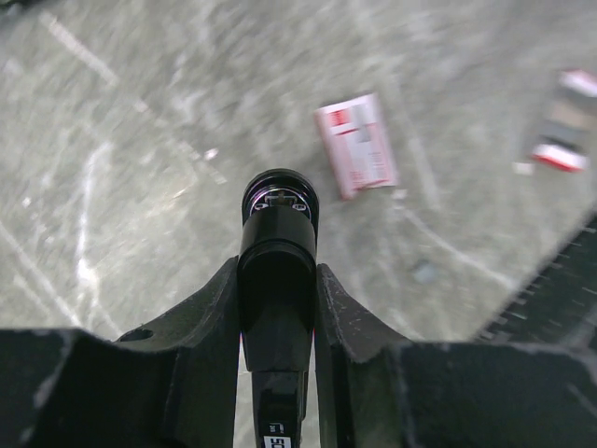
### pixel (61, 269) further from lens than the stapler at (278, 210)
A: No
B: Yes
B: Yes

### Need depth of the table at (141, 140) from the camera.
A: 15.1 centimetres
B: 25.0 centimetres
B: 25.0 centimetres

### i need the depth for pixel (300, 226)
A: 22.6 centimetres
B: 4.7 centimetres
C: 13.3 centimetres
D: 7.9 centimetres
C: 13.3 centimetres

